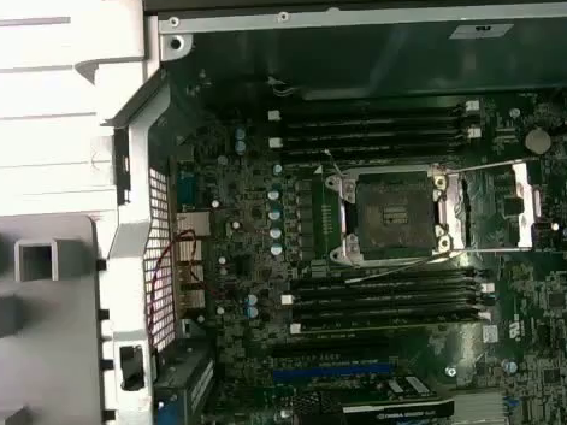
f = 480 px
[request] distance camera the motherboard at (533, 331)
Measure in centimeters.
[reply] I'd estimate 35.9 centimetres.
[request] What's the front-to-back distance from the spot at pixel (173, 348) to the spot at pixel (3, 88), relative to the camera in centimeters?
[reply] by 8.0 centimetres
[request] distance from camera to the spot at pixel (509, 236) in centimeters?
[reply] Depth: 36.3 centimetres.
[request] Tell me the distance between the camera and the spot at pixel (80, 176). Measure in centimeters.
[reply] 38.4 centimetres or so.
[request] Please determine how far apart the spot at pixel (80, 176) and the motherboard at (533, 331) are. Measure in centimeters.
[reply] Best guess: 37.6 centimetres.
